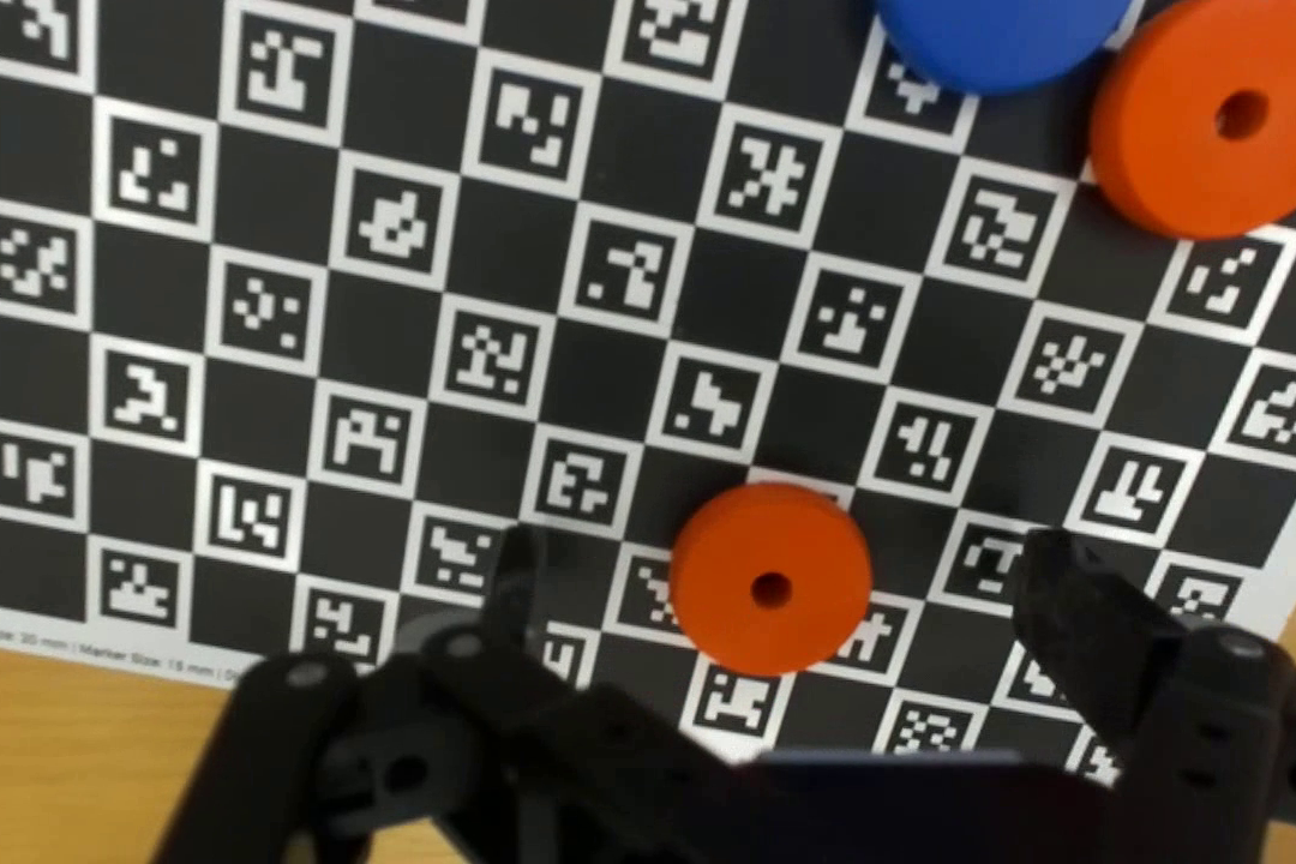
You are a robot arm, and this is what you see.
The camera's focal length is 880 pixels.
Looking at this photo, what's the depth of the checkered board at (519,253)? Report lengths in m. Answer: Estimated at 0.150 m.
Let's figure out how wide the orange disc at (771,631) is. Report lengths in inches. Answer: Probably around 1.4 in.
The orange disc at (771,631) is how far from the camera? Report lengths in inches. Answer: I'd say 6.3 in.
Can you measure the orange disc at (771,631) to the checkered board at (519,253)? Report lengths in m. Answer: That's roughly 0.081 m.
